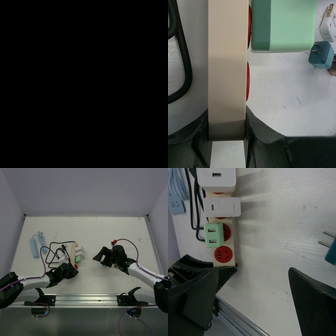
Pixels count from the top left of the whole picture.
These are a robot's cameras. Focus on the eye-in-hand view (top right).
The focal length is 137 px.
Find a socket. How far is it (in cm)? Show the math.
Position in the image: (227, 63)
Endpoints: (208, 70), (246, 70)
Size in the image = 246 − 208 = 38 px
Real size ≈ 2.6 cm
Distance = focal length × real size / size in the image = 137 × 2.6 / 38 = 9.4 cm
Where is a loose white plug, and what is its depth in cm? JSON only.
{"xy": [331, 22], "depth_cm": 26.1}
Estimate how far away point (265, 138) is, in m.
0.07
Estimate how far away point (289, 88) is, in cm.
23.2
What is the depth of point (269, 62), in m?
0.19
